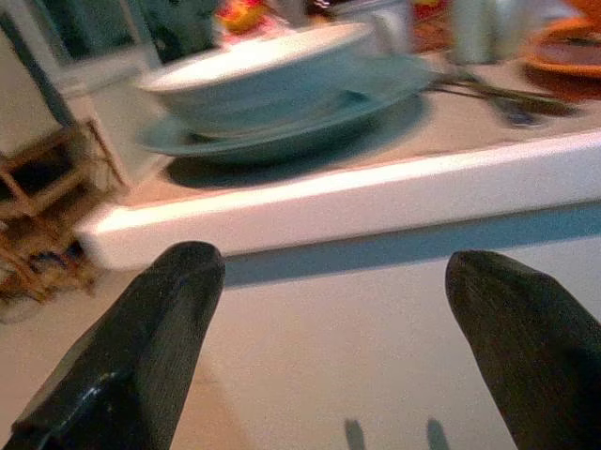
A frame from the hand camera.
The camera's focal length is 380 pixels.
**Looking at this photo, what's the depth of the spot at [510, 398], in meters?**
About 0.075 m.

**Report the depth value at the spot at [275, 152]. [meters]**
About 0.244 m from the camera.

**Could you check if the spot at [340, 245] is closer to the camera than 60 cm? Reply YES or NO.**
YES

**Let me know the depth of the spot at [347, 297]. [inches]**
11.4 in or so.

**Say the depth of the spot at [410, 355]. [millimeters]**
The depth is 329 mm.

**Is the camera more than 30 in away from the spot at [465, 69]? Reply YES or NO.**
NO

